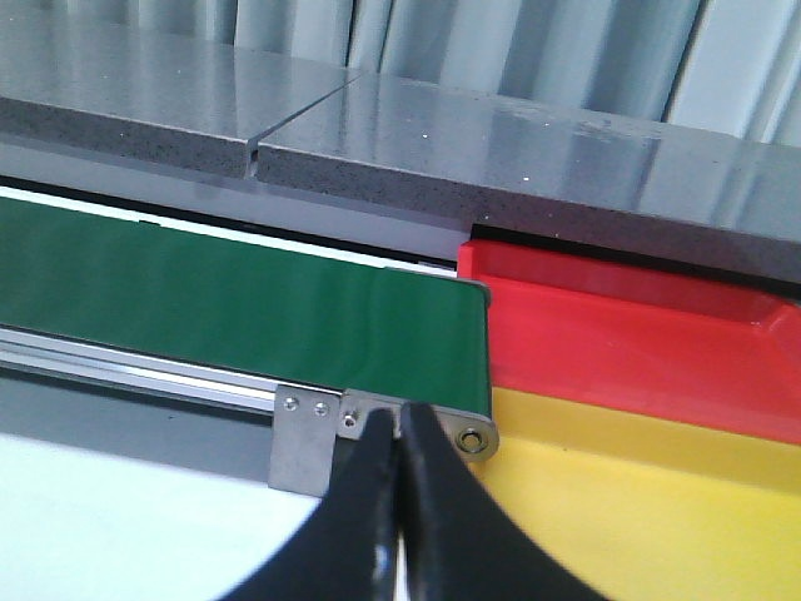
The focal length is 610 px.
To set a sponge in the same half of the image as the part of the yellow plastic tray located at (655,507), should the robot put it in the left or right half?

right

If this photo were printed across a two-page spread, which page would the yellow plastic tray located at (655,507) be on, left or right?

right

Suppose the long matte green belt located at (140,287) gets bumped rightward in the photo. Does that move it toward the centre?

yes

